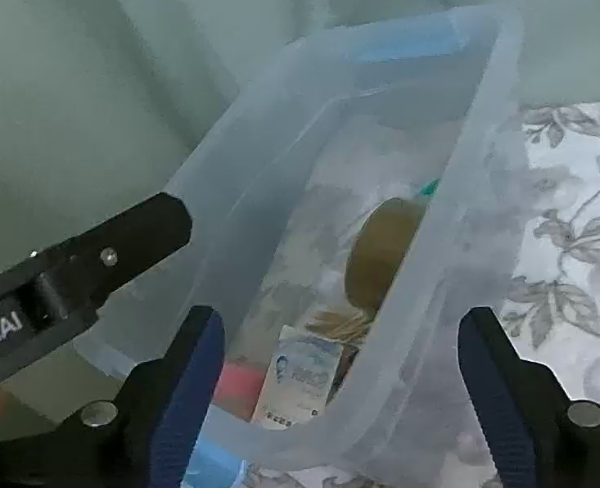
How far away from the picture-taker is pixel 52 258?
0.357 feet

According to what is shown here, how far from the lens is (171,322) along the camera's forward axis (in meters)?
0.328

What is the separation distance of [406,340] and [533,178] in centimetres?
27.5

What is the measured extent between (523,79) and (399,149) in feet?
0.448

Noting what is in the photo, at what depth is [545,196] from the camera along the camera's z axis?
36.7 centimetres

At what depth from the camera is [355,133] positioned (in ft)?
1.485

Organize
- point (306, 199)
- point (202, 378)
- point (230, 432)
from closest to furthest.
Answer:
1. point (202, 378)
2. point (230, 432)
3. point (306, 199)

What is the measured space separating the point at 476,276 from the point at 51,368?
0.381m

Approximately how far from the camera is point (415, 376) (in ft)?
0.716

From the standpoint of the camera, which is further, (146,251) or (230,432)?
(230,432)

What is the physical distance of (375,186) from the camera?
1.561 feet

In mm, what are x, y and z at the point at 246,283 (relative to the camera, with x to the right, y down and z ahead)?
(-48, 36, 452)

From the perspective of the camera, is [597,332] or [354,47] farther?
[354,47]

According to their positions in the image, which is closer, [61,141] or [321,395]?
[321,395]

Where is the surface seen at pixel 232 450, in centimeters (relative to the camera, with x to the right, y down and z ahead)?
(-2.5, 7.7, 17.6)

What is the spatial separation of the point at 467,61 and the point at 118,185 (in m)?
0.325

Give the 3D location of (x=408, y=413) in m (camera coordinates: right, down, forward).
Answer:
(0.050, 0.082, 0.226)

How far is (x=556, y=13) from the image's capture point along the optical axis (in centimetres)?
32.8

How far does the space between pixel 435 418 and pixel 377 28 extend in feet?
0.890

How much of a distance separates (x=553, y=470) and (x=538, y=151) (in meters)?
0.388

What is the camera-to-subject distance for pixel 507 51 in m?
0.248

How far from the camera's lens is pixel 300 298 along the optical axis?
0.433 meters

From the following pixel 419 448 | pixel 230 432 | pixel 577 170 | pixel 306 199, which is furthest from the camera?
pixel 306 199
